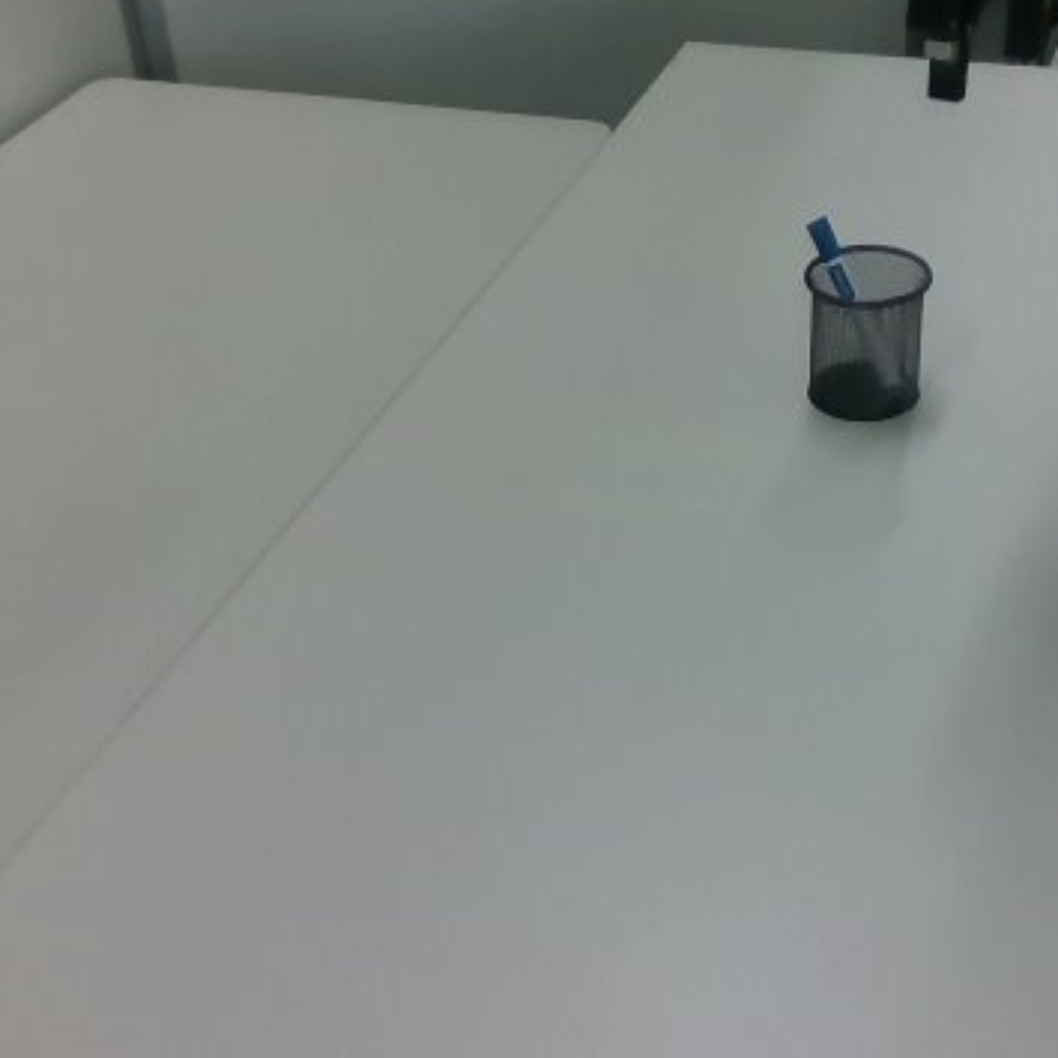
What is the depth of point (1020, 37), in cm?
111.2
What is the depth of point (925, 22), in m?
1.017
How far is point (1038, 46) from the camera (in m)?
1.107
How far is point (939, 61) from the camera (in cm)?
104.1
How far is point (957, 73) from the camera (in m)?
1.045
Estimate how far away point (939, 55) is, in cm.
104.2
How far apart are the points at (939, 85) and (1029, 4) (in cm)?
10.2
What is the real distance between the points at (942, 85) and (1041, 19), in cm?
10.2
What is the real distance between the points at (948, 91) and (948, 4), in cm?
5.7
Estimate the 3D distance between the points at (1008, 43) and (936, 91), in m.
0.099
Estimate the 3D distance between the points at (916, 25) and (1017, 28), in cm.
12.1
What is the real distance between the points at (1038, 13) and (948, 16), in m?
0.118
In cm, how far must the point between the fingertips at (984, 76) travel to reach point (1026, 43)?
4.5
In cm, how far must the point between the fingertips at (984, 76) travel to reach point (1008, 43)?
4.5
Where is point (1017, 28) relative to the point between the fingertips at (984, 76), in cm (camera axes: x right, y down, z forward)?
2.5, -3.4, 2.1
